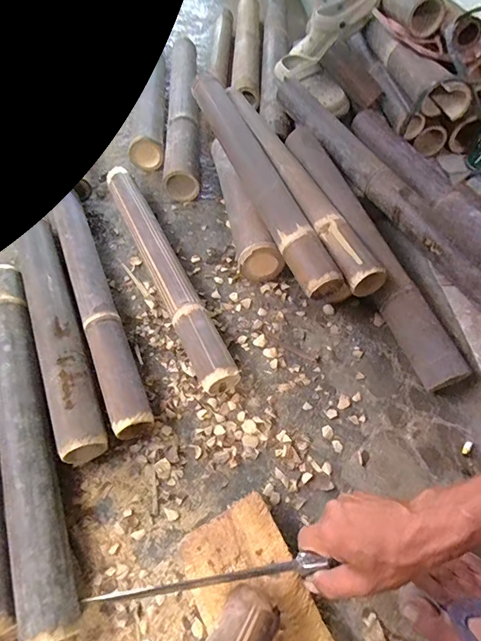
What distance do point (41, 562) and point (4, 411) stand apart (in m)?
0.195

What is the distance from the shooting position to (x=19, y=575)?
41.6 centimetres

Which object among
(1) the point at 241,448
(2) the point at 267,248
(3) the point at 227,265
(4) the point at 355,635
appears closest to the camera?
(4) the point at 355,635

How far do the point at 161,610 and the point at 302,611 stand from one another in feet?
0.527

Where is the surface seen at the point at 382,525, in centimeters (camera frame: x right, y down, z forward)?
(12.7, 18.4, 34.5)

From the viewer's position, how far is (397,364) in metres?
0.616

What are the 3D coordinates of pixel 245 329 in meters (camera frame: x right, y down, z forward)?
(0.008, 0.015, 0.647)

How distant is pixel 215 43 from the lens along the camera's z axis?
1.155 m

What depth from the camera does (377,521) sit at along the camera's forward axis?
1.145 feet

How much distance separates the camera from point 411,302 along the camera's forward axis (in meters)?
0.586

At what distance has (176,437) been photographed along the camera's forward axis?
54.7 centimetres

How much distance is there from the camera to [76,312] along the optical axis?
0.614 meters

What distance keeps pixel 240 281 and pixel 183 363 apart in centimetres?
18.9

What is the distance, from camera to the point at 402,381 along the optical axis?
597 millimetres

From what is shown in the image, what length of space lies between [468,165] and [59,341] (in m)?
0.875

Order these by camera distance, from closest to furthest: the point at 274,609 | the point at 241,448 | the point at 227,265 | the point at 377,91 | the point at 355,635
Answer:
the point at 274,609
the point at 355,635
the point at 241,448
the point at 227,265
the point at 377,91

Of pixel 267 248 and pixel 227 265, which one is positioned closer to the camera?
pixel 267 248

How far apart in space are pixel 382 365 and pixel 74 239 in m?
0.567

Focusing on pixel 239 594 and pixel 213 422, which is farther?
pixel 213 422

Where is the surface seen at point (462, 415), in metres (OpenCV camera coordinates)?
(0.325, 0.139, 0.564)

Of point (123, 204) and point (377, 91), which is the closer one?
point (123, 204)

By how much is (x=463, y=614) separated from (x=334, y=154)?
2.393 feet

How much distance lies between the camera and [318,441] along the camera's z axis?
549 millimetres
